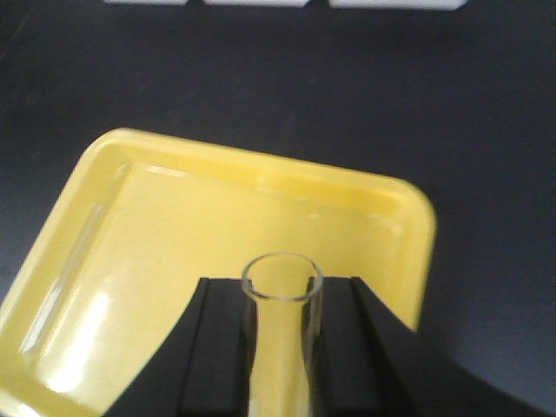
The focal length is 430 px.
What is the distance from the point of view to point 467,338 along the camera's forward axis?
0.29 m

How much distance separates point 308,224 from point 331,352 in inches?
10.73

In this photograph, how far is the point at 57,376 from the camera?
36.4 cm

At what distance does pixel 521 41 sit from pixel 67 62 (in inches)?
20.20

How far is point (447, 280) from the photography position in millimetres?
314

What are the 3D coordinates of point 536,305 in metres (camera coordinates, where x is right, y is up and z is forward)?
(0.174, -0.074, 0.293)

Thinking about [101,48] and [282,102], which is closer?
[282,102]

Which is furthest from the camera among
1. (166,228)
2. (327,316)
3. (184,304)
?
(166,228)

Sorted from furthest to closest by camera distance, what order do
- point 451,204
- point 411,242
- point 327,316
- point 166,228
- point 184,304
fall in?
point 166,228, point 184,304, point 451,204, point 411,242, point 327,316

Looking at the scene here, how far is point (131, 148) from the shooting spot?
0.42 m

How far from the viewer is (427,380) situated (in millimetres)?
70

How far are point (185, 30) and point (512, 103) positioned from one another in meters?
0.36

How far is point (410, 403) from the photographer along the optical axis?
0.07 meters

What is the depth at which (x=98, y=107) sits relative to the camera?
49.9 centimetres

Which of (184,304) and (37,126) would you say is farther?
(37,126)

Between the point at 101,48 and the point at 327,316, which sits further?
the point at 101,48

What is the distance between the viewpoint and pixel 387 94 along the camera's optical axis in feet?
1.31

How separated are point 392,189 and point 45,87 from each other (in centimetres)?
45.4

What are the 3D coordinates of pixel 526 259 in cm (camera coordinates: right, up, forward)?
(17.6, -4.5, 30.7)

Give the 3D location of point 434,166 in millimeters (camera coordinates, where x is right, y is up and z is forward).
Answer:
(129, 24, 355)

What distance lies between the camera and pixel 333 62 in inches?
17.03

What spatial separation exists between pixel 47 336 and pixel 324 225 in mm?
264
